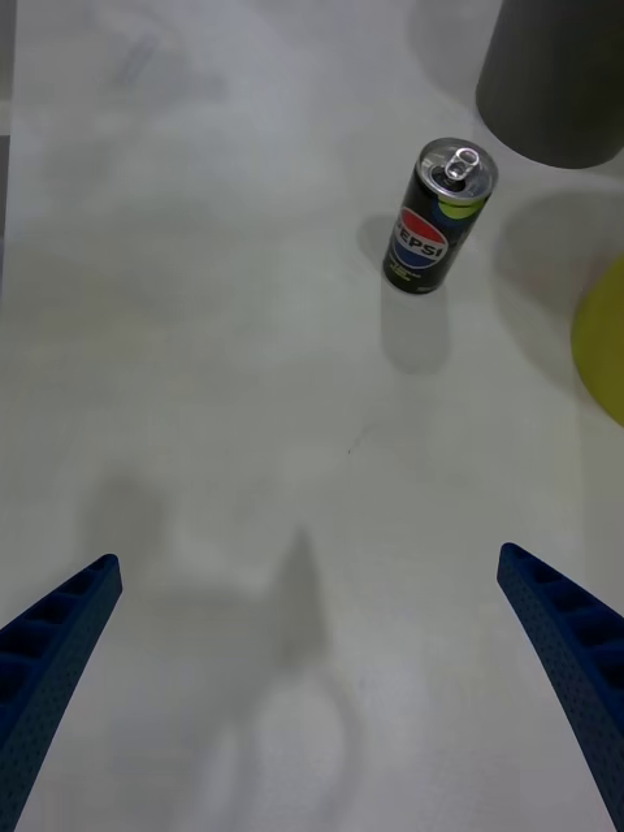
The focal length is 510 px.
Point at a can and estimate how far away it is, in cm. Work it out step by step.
Pixel: (447, 189)
Opposite edges: (398, 288), (471, 142)
Apparent span = √((471 − 398)² + (288 − 142)²) = 163 px
Actual span ≈ 10.9 cm
Depth = focal length × actual span / apparent span = 510 × 10.9 / 163 = 34.1 cm
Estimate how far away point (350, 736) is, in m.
0.29
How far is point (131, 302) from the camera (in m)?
0.37
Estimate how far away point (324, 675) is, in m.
0.30
